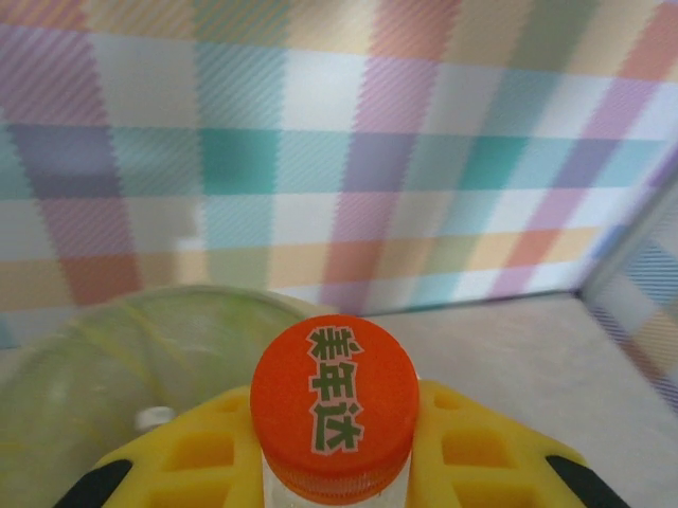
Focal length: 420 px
From the viewpoint of this shot, is point (126, 142) under 7 inches away?
no
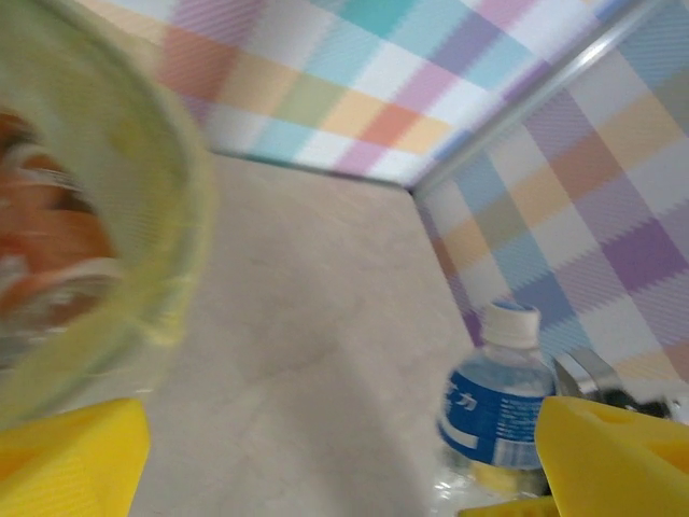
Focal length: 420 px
From the viewpoint of this shot, is point (220, 417) under 7 inches away?
no
